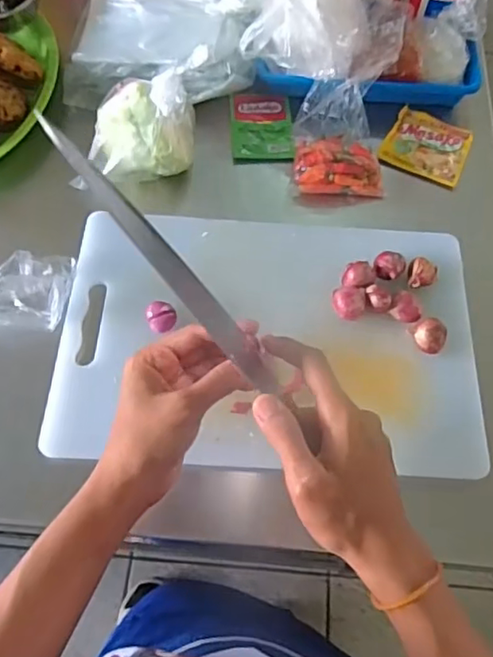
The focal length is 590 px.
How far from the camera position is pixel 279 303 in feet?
1.681

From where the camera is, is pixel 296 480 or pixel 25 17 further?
pixel 25 17

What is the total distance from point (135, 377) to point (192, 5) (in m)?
0.443

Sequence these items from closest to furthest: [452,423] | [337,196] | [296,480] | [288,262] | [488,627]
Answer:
[296,480] → [452,423] → [288,262] → [337,196] → [488,627]

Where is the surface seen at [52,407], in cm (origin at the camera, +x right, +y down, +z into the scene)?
(-15.2, 6.2, 47.6)

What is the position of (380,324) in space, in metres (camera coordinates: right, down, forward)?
(0.115, -0.004, 0.503)

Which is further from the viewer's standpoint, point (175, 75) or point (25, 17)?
point (25, 17)

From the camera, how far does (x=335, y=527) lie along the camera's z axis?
31.8 cm

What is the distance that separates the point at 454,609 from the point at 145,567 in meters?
1.016

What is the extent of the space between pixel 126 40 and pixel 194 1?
87 mm

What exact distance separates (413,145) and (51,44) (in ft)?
1.343

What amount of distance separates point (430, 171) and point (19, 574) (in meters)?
0.511

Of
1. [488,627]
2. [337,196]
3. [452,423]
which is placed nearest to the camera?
[452,423]

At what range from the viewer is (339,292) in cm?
50.5

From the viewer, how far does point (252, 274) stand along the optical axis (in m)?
0.522

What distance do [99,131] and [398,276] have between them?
0.308 m

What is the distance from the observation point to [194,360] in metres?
0.398

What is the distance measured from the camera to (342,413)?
0.333m

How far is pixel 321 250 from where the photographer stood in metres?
0.538

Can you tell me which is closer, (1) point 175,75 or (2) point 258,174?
(1) point 175,75

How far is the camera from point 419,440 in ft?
1.577

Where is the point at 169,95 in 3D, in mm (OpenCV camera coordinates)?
(-66, -202, 502)

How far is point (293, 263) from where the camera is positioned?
1.739 feet
